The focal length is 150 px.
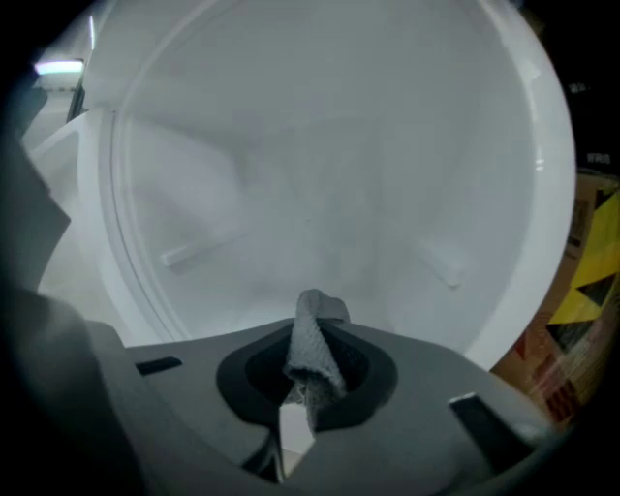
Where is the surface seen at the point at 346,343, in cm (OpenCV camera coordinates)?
(1.8, 5.1, 6.6)

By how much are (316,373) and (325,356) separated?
1.2 cm

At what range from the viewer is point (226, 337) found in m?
0.07

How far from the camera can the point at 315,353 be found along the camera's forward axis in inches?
2.87

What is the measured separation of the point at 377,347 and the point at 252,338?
6.5 centimetres

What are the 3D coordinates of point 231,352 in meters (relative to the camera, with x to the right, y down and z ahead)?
(-0.038, 0.050, 0.055)

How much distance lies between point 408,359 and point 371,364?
1.7cm

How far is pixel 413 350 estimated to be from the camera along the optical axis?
0.05 metres

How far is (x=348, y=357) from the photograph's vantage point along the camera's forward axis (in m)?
0.07

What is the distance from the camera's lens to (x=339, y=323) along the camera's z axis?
9.3 centimetres

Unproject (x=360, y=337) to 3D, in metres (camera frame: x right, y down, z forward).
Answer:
(0.027, 0.050, 0.070)

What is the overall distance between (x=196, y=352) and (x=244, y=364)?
0.03 meters

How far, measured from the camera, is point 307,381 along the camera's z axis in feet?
0.23

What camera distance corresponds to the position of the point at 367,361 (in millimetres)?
53

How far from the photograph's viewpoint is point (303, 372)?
7.1 centimetres

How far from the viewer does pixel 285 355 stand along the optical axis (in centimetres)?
7.6

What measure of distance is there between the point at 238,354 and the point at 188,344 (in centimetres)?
2.9
